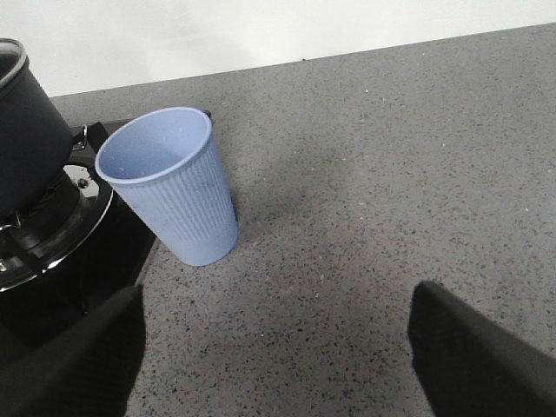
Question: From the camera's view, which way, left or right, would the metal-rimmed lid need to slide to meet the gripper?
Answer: right

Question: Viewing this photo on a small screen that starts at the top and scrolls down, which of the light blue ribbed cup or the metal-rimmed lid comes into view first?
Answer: the metal-rimmed lid

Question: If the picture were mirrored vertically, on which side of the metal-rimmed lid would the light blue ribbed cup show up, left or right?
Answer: right

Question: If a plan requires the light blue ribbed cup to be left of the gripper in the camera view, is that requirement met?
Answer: yes

